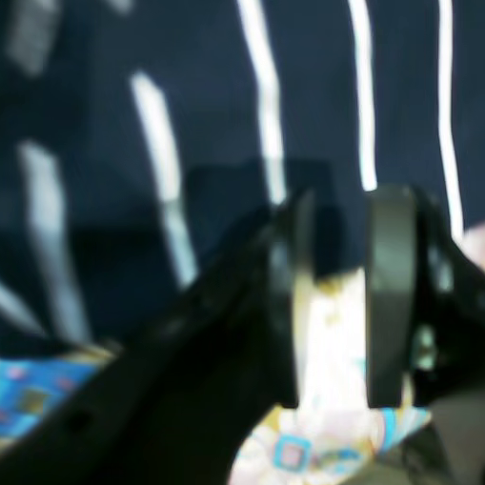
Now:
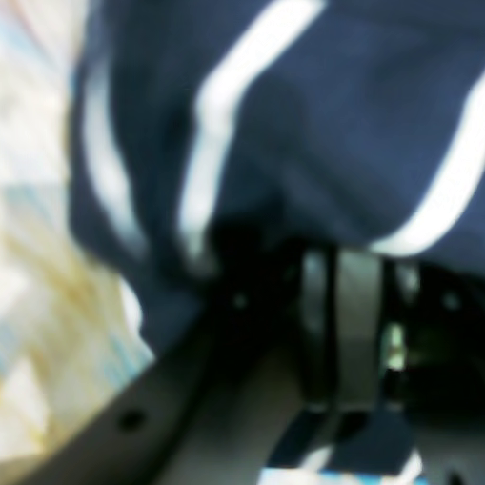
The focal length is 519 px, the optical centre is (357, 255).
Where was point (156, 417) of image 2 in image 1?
on the gripper
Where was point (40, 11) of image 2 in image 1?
out of view
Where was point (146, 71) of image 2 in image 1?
moved
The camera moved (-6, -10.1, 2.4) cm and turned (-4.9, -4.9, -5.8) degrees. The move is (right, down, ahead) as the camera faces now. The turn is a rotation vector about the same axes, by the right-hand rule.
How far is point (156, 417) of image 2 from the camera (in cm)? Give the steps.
Match in image 1: it moves with the camera, so can't triangulate
Depth ≈ 6.3 cm
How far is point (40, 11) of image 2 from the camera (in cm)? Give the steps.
Match in image 1: out of view, so can't triangulate
Depth ≈ 8.9 cm
